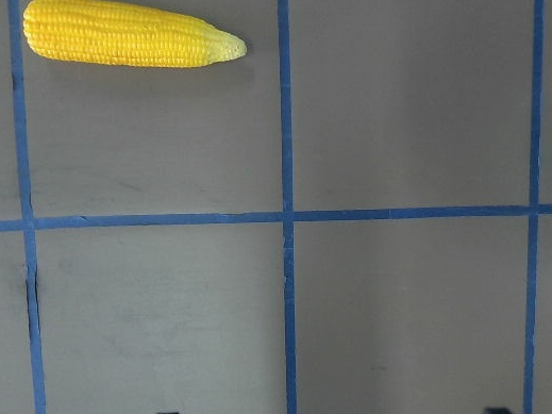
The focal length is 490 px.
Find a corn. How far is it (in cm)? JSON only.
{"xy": [128, 47], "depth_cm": 40.7}
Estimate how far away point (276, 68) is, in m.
0.45
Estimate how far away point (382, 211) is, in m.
0.47
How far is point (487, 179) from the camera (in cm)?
47.3
